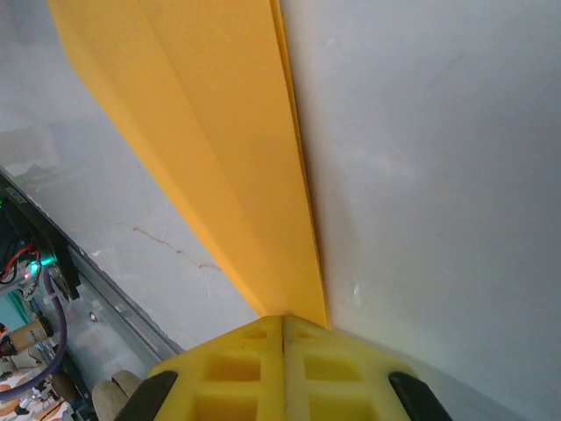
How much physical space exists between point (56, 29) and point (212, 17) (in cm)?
9.2

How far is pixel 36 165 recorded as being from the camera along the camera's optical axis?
0.234 meters

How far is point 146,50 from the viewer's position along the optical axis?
0.292 ft

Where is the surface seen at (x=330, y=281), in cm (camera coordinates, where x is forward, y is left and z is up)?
(7.9, -1.2, -1.6)

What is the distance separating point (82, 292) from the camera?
0.307 m

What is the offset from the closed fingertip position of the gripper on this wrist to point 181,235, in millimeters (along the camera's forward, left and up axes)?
(29, 36, 25)

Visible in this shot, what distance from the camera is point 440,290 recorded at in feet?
0.200

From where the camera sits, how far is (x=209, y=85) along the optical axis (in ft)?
0.255

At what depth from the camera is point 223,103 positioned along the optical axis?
0.077 metres

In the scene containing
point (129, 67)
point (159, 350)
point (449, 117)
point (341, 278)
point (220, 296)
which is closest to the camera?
point (449, 117)

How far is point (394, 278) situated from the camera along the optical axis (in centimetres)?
6.7

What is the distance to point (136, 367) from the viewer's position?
28.0cm

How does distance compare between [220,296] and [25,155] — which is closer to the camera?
[220,296]

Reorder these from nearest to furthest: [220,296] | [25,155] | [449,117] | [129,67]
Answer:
[449,117] < [129,67] < [220,296] < [25,155]

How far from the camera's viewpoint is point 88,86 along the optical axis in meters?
0.125

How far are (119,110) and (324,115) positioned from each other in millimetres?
83

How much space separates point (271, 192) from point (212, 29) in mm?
36

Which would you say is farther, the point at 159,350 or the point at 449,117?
the point at 159,350

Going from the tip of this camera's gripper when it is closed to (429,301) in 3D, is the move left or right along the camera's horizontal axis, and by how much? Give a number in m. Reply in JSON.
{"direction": "right", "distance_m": 0.026}

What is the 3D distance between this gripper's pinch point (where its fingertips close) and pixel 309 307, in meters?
0.013

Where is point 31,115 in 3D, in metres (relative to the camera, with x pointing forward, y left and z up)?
(0.194, 0.141, 0.054)

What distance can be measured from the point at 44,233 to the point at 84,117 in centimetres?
19.2

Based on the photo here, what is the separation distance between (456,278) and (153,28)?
3.38 inches

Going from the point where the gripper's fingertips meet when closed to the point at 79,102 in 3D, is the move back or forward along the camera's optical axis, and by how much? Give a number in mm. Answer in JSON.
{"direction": "forward", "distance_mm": 44}

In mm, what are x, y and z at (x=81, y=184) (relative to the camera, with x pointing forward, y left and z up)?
(180, 104, 14)

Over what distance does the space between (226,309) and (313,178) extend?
2.79 inches
